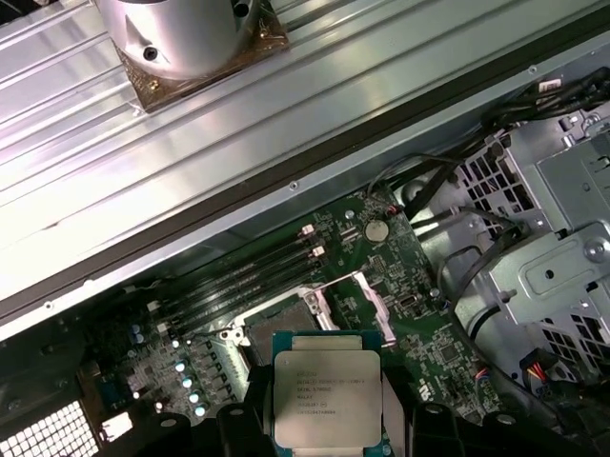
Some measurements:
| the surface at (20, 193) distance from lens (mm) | 362 |
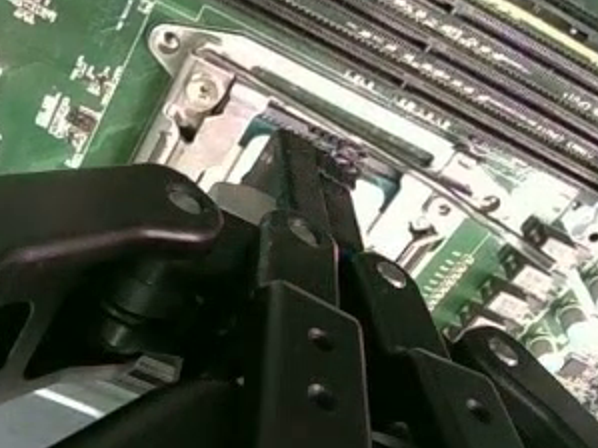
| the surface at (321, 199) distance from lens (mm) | 139 |
